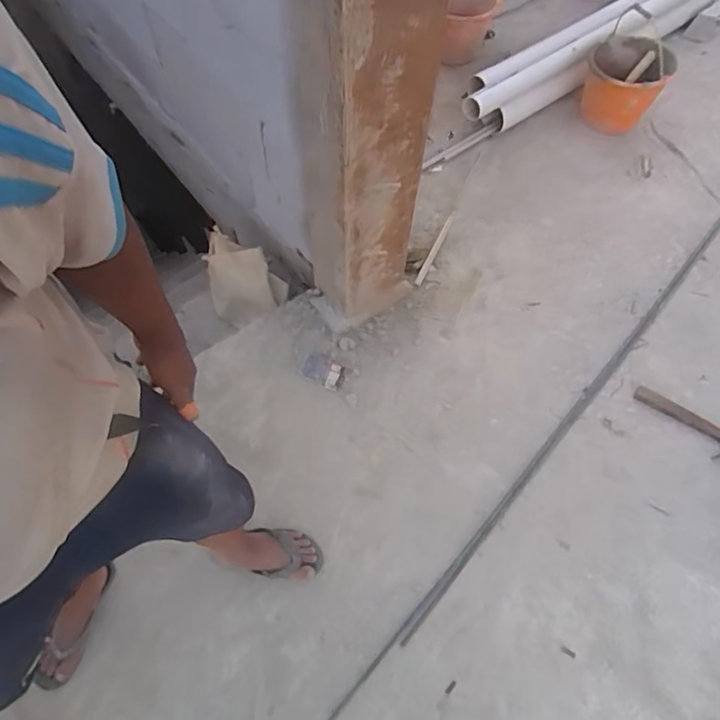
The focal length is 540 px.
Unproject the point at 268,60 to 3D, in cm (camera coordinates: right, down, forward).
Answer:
(-20.9, -68.1, 124.1)

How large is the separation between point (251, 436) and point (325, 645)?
1.773 feet

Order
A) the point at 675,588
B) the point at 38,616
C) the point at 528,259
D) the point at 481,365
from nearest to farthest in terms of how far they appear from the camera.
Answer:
the point at 38,616, the point at 675,588, the point at 481,365, the point at 528,259

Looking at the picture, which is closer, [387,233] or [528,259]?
[387,233]

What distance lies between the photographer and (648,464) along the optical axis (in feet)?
4.683

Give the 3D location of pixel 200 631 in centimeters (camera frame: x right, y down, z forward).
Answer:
(-35.2, 60.1, 117.8)

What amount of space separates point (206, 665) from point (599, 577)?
0.917 m

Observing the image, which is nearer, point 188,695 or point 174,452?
point 174,452

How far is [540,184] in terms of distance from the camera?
2.038 meters

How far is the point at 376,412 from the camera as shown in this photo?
1480mm

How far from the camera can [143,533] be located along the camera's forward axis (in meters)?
0.754

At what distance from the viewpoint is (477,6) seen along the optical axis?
7.623 feet

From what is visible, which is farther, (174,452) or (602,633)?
(602,633)

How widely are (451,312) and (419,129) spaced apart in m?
0.631

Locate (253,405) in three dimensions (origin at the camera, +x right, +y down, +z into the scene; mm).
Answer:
(-293, 126, 1480)

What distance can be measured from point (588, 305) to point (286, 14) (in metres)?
1.166

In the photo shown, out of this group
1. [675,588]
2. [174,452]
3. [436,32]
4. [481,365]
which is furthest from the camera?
[481,365]

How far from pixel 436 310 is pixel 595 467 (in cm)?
63.6

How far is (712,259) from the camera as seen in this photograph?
1819mm

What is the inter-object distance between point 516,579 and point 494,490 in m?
0.211

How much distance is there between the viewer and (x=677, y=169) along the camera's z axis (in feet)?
6.856

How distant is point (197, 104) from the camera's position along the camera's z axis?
1841 millimetres

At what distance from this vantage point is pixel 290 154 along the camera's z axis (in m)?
1.386
